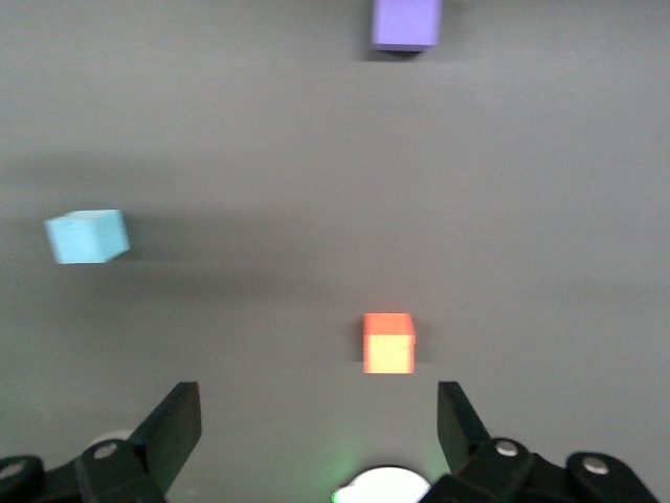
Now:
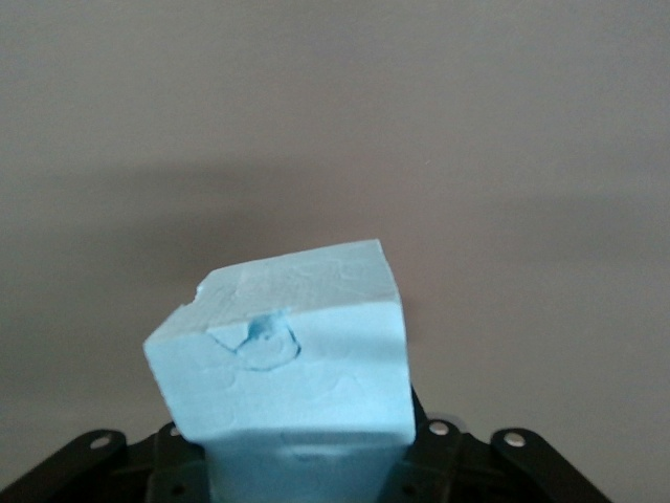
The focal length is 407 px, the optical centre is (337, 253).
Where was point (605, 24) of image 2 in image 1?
[580, 129]
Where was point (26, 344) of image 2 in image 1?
[113, 343]
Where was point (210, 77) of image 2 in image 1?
[293, 147]
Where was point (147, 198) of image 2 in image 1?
[231, 232]
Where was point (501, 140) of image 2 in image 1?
[505, 206]
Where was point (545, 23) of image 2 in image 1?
[538, 126]
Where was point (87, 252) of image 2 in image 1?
[177, 270]
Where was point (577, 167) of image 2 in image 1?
[563, 229]
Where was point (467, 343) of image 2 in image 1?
[474, 367]
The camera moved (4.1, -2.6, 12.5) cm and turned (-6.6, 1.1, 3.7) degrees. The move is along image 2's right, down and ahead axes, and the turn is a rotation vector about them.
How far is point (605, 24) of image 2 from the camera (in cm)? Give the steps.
Same point in image 1: (580, 129)
Lens distortion: small
Corrected for the turn = (580, 129) rotated by (6.6, -1.1, -3.7) degrees = (570, 61)
Disparity in y = 61 - 24 = 37 px
Pixels from centre = 61 - 253 = -192 px
Depth = (focal length * move down - pixels from centre * move ahead) / disparity = (407 * (-2.6) - (-192) * 12.5) / 37 = (-1058.2 - (-2400)) / 37 = 1341.8 / 37 = 36.3 cm
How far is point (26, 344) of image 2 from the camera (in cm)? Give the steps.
Same point in image 1: (113, 343)
Lens distortion: small
Corrected for the turn = (113, 343) rotated by (6.6, -1.1, -3.7) degrees = (112, 310)
Disparity in x = 112 - 26 = 86 px
Pixels from centre = 112 - 337 = -225 px
Depth = (focal length * move right - pixels from centre * move ahead) / disparity = (407 * 4.1 - (-225) * 12.5) / 86 = (1668.7 - (-2812.5)) / 86 = 4481.2 / 86 = 52.1 cm
